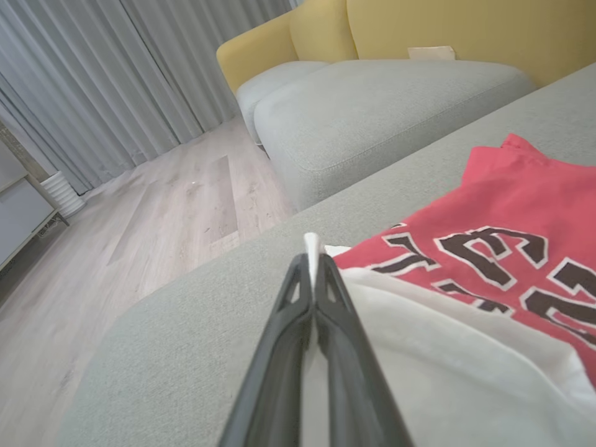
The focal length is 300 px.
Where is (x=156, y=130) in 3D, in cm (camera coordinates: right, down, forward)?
(-157.1, -103.4, 346.8)

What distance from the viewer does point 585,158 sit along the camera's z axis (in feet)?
0.86

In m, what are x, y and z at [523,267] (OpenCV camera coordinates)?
(0.143, 0.028, 0.183)

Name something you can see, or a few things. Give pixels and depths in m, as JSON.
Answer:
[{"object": "yellow sofa", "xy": [472, 24], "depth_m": 0.764}]

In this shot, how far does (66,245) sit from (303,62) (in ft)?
6.76

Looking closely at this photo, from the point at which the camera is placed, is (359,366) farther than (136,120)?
No

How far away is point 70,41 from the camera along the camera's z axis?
2952mm

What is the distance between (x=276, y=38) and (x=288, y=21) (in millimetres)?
159

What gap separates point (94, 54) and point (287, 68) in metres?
2.26

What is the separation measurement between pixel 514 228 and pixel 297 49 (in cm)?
271.3

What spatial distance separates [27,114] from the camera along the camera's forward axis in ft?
10.26

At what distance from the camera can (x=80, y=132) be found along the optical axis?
10.885 feet

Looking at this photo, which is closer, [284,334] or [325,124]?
[284,334]

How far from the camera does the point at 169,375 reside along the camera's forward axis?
0.28m

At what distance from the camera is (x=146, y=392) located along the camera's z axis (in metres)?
0.28

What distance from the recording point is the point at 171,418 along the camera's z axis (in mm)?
239

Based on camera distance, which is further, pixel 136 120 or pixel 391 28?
pixel 136 120

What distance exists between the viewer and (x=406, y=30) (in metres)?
1.05
